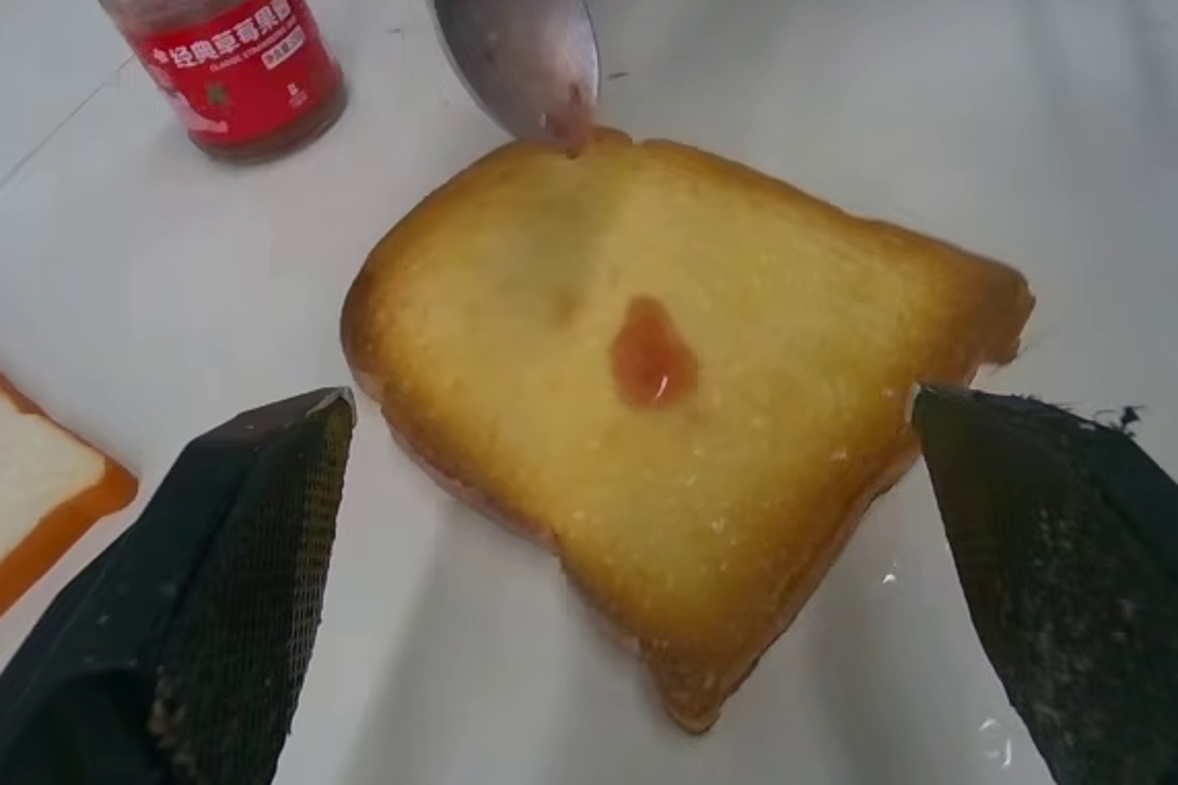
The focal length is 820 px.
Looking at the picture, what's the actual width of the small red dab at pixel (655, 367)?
0.016 m
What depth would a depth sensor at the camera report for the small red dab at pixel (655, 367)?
0.167 m
